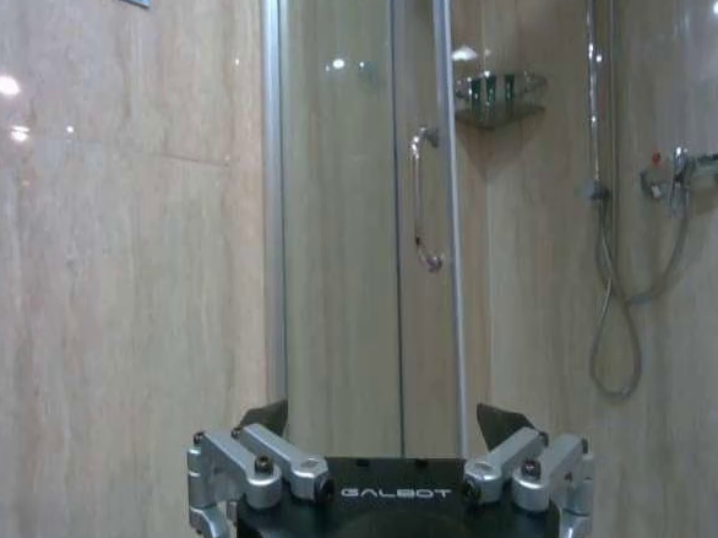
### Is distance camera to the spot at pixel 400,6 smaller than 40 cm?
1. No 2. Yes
1

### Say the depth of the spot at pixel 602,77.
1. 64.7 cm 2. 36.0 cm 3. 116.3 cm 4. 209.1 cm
3

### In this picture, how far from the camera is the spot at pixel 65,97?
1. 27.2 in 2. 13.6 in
1

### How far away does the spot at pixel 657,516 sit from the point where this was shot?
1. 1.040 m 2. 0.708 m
1

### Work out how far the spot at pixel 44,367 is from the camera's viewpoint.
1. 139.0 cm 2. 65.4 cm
2

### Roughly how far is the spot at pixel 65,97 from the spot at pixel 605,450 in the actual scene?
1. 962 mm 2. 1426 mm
2

